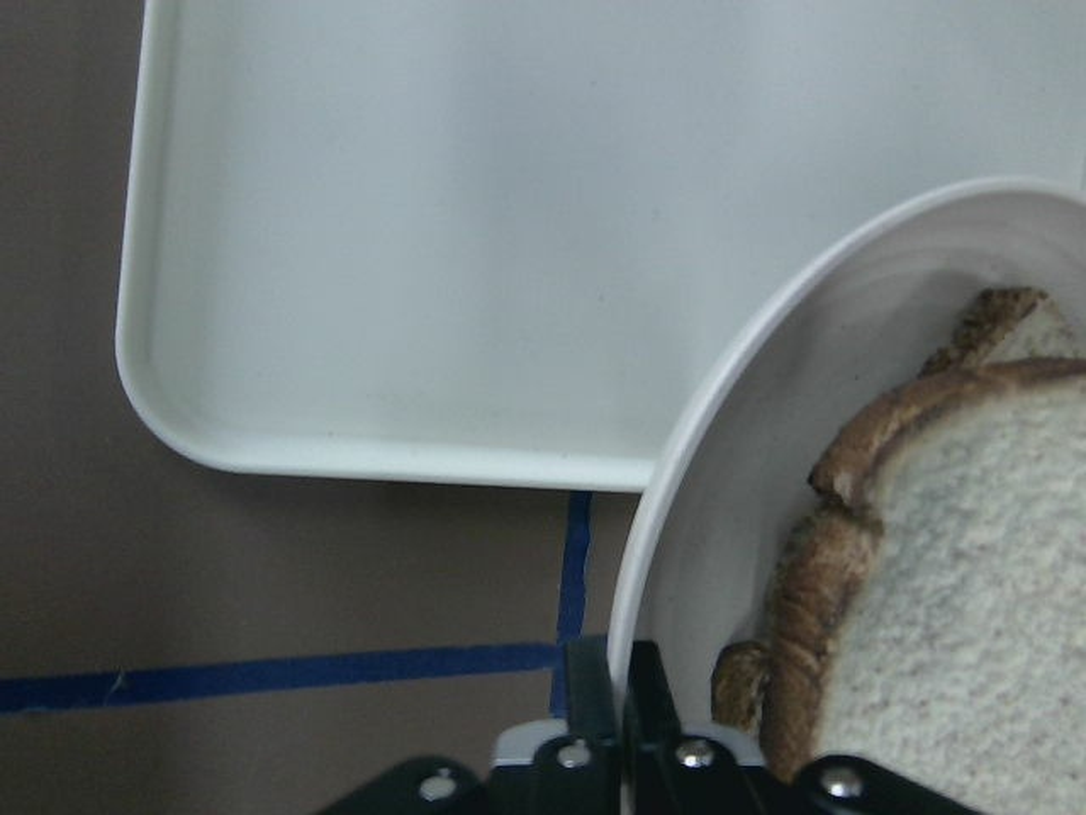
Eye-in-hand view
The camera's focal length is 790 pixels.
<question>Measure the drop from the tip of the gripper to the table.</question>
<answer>0.106 metres</answer>
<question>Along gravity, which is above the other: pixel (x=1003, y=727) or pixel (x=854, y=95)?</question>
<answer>Pixel (x=1003, y=727)</answer>
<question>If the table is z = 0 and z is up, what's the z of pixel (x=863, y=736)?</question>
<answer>0.123 metres</answer>
